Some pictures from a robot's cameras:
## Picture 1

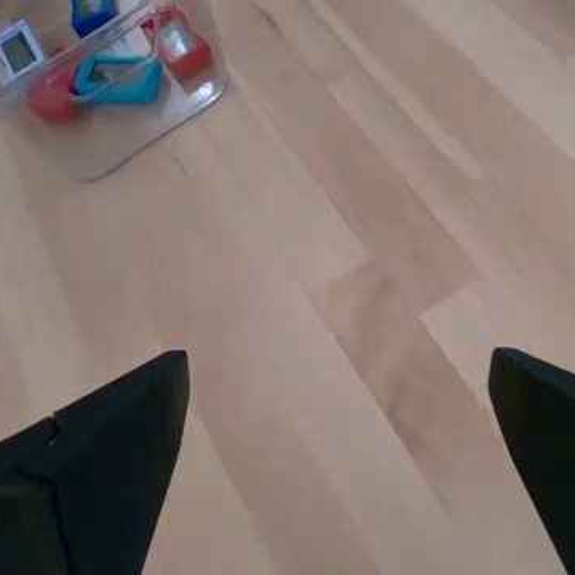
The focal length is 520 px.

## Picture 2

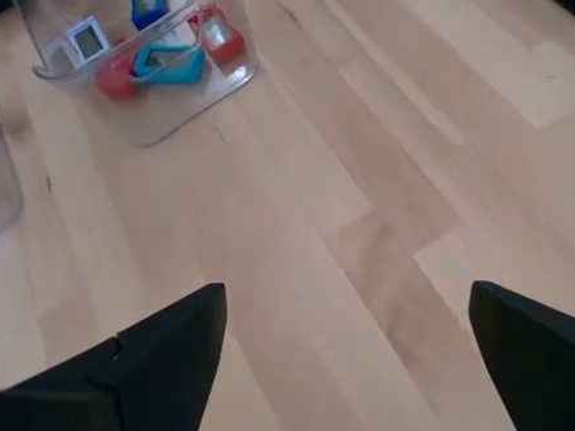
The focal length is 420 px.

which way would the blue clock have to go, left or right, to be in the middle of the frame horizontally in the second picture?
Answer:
Right.
